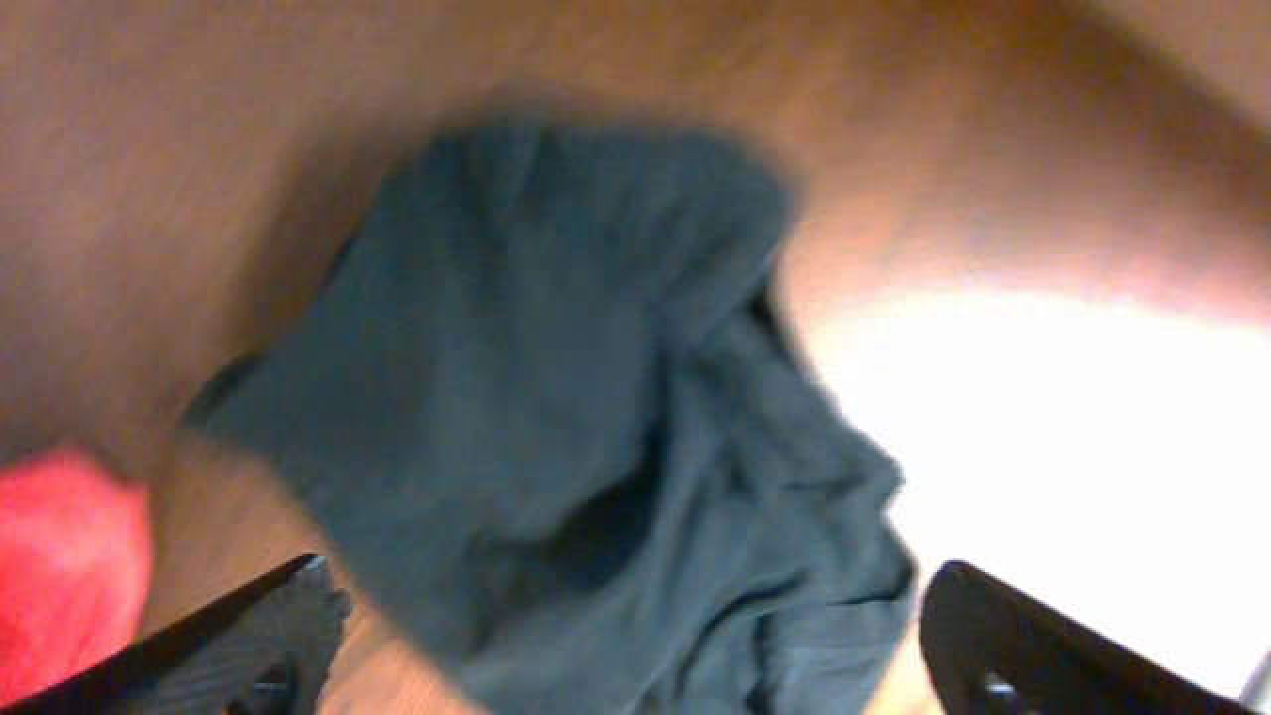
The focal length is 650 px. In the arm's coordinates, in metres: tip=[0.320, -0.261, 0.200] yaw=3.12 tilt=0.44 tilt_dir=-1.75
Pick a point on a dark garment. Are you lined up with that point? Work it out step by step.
Dark garment: pixel (588, 485)
Going straight down, the gripper lands at: (603, 449)
Gap right in the image ≈ -0.005 m
Gap up in the image ≈ -0.015 m
Image right, in the arm's axes = (cos(yaw), sin(yaw)) = (cos(3.12), sin(3.12)) = (-1.000, 0.022)
Image up, in the arm's axes = (-sin(yaw), cos(yaw)) = (-0.022, -1.000)
Move = gap right × image right + gap up × image up = -0.005 × (-1.000, 0.022) + (-0.015) × (-0.022, -1.000) = (0.005, 0.015) m
Target = tip + move = (0.320, -0.261) + (0.005, 0.015) = (0.325, -0.246) m
Distance to move = √(0.005² + 0.015²) = 0.016 m
Lined up (within 0.02 m)? 0.016 < 0.02, so yes
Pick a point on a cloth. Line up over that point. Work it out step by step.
Cloth: pixel (72, 515)
Going straight down, the gripper lands at: (603, 449)
Gap right in the image ≈ -0.221 m
Gap up in the image ≈ -0.033 m
Image right, in the arm's axes = (cos(yaw), sin(yaw)) = (cos(3.12), sin(3.12)) = (-1.000, 0.022)
Image up, in the arm's axes = (-sin(yaw), cos(yaw)) = (-0.022, -1.000)
Move = gap right × image right + gap up × image up = -0.221 × (-1.000, 0.022) + (-0.033) × (-0.022, -1.000) = (0.222, 0.028) m
Target = tip + move = (0.320, -0.261) + (0.222, 0.028) = (0.542, -0.233) m
Distance to move = √(0.222² + 0.028²) = 0.224 m
Already lined up (within 0.02 m)? 0.224 ≥ 0.02, so no
